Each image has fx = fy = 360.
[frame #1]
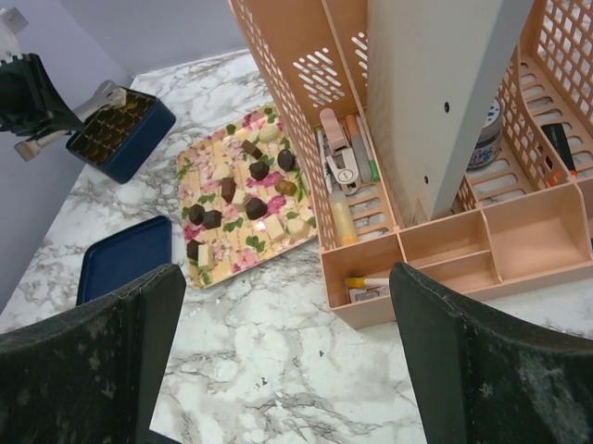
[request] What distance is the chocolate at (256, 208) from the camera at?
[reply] Close to 53.7 centimetres.
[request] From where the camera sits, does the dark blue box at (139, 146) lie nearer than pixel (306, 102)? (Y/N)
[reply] N.
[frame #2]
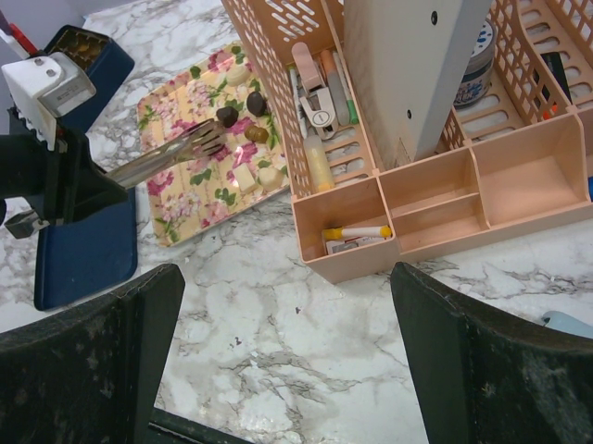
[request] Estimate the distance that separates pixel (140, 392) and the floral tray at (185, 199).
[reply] Close to 42.2 centimetres.
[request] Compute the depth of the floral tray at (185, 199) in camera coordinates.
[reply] 50.8 centimetres.
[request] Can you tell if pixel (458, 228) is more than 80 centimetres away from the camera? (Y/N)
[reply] N.
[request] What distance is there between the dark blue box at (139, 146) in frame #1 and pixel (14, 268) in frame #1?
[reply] 36.7 centimetres
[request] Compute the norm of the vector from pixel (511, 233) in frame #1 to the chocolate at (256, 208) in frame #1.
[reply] 33.0 centimetres
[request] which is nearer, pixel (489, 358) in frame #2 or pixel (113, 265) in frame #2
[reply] Looks like pixel (489, 358) in frame #2.
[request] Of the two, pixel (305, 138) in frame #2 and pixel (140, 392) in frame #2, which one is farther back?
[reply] Pixel (305, 138) in frame #2 is further away.
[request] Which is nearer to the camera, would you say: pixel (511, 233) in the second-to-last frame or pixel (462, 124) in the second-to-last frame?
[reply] Looks like pixel (462, 124) in the second-to-last frame.
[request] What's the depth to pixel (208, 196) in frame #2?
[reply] Looks like 49.5 centimetres.
